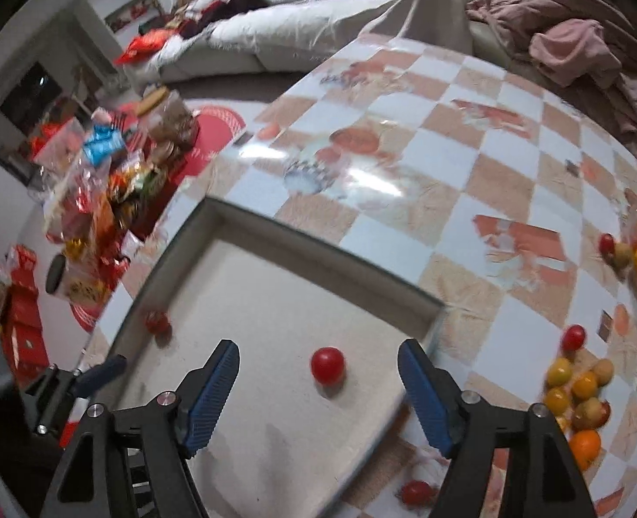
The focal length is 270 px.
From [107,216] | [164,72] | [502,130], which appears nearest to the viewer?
[502,130]

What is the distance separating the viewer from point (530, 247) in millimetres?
171

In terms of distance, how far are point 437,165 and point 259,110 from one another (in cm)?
128.0

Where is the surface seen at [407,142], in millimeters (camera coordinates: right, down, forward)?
(87, -116, 239)

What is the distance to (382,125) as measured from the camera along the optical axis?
0.836 feet

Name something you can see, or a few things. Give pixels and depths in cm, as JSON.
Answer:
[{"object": "table", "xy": [476, 161], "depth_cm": 21.4}, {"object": "shallow grey tray", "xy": [324, 256], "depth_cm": 18.8}]

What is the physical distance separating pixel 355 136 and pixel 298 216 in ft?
0.360

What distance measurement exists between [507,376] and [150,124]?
32.46 inches

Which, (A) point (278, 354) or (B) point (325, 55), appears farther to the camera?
(B) point (325, 55)

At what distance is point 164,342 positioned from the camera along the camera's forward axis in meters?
0.202

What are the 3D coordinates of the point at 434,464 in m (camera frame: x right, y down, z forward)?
(0.079, 0.137, 0.128)

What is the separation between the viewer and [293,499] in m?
0.131

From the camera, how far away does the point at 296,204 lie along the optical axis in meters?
0.234

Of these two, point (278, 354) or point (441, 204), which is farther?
point (441, 204)

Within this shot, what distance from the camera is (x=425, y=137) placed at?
23.7 cm

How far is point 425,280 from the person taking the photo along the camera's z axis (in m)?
0.183

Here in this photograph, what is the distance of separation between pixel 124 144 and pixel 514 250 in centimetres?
93.2

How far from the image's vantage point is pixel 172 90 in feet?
5.569
